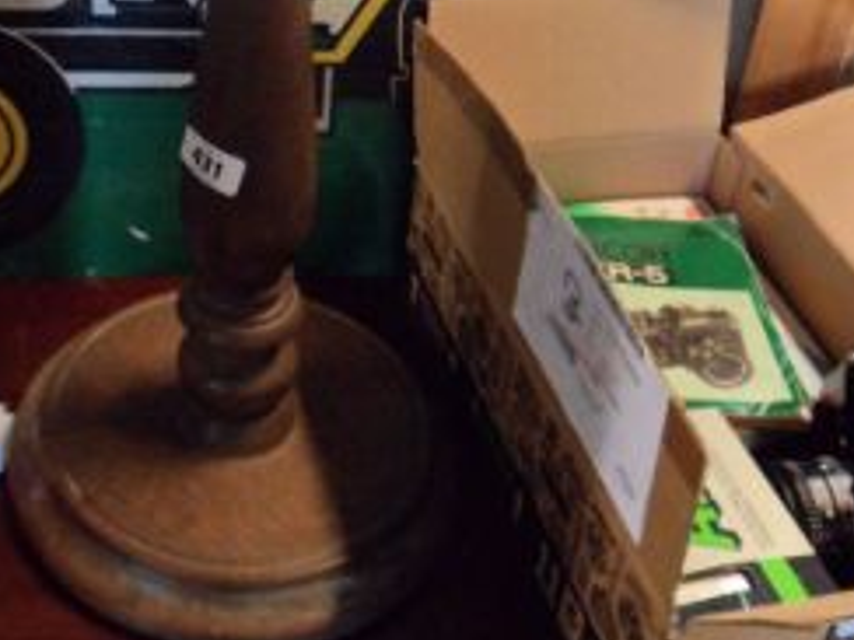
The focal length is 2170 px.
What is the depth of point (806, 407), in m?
1.491
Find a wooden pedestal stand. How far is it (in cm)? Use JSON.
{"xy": [239, 372], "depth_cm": 143.5}
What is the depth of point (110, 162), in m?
1.717
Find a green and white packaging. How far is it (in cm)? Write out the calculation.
Location: (698, 309)
Edge pixels: (582, 208), (792, 417)
Size in pixels = sqrt((792 - 582)**2 + (417 - 208)**2) = 296 px
Actual size ~ 21.6 cm
Depth = focal length * actual size / size in pixels = 2170 * 21.6 / 296 = 158.4 cm
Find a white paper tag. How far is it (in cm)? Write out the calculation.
Location: (593, 361)
Edge pixels: (533, 208), (642, 536)
Size in pixels = sqrt((642 - 533)**2 + (536 - 208)**2) = 346 px
Actual size ~ 20.4 cm
Depth = focal length * actual size / size in pixels = 2170 * 20.4 / 346 = 127.9 cm
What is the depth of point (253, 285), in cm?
140.6
